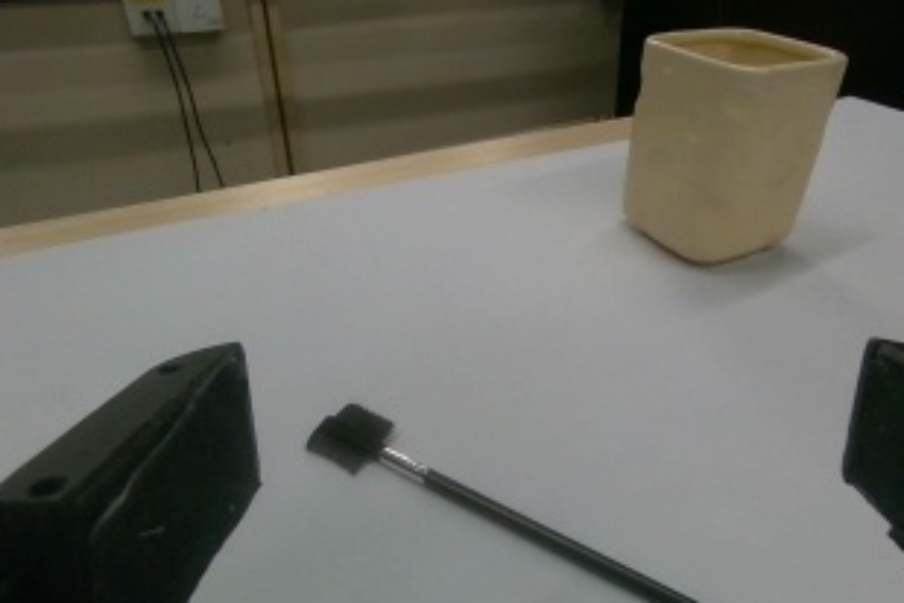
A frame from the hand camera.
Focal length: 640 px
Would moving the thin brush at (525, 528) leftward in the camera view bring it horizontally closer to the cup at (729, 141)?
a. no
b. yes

a.

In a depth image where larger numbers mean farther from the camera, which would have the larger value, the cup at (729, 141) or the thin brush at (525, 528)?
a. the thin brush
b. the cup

b.

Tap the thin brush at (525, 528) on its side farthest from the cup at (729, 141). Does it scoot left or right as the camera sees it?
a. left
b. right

b.

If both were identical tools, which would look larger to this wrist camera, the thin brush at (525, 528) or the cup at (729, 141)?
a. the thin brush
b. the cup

a.

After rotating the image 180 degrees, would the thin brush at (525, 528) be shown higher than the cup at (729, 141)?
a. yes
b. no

a.

